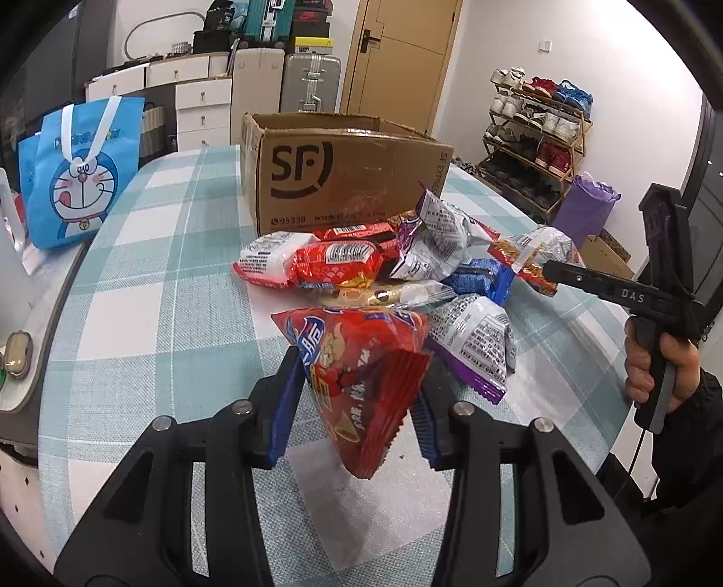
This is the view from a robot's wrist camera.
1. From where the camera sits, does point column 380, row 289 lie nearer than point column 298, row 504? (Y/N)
N.
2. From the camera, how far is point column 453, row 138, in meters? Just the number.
2.176
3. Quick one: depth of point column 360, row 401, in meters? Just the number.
0.077
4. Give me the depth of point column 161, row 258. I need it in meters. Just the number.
0.214
